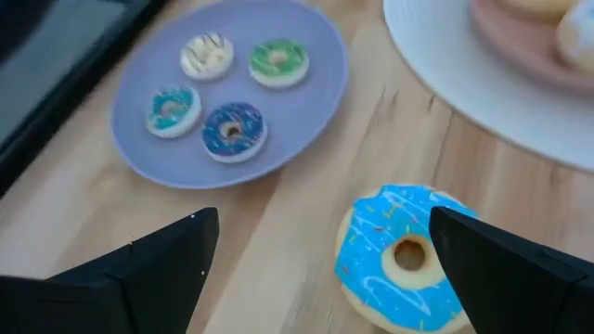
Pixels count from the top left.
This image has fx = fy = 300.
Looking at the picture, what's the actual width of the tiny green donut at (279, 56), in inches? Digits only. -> 1.7
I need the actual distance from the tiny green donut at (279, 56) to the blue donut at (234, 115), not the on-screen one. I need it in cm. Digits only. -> 6.2
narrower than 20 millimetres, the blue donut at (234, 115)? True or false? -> False.
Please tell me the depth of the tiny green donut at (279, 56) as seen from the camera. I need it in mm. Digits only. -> 237
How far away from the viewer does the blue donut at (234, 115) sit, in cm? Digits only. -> 21.8
